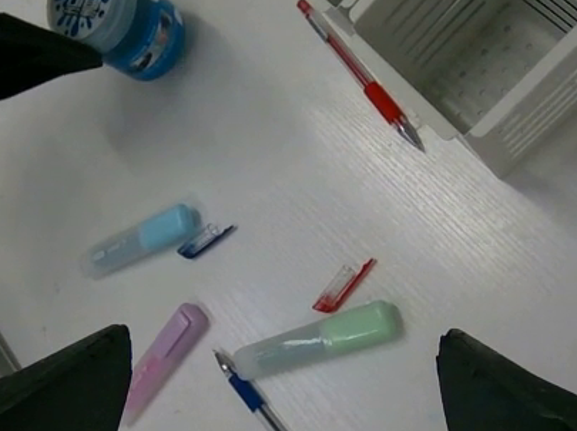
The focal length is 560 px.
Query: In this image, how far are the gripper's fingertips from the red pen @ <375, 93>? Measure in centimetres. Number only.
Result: 24.4
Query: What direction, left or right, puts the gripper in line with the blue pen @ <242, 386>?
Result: left
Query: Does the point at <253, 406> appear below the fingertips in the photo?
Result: yes
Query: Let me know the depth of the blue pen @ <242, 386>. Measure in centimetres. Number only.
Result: 38.8
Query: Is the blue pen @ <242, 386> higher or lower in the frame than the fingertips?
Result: lower
